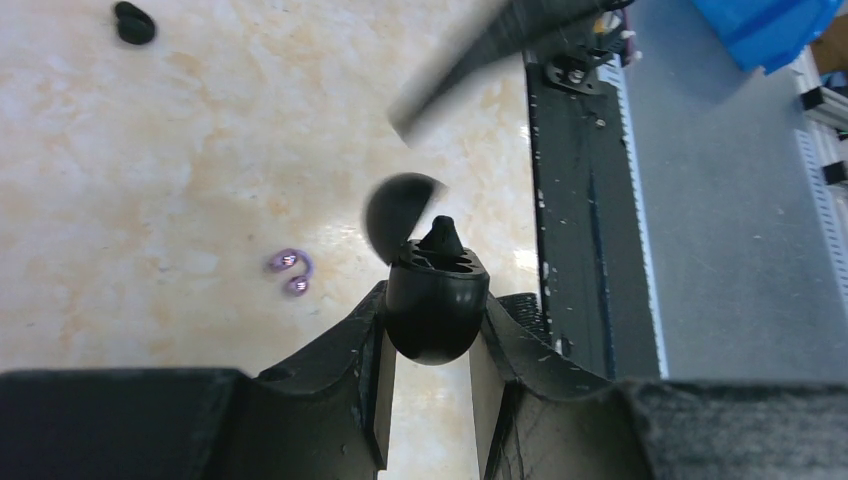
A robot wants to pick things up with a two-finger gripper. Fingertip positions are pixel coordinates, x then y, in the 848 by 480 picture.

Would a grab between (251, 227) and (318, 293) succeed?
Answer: No

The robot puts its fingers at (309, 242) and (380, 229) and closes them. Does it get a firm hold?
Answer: No

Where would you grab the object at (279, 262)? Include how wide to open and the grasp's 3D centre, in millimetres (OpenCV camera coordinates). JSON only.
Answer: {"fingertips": [[251, 263], [319, 262]], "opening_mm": 40, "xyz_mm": [-90, 14, 269]}

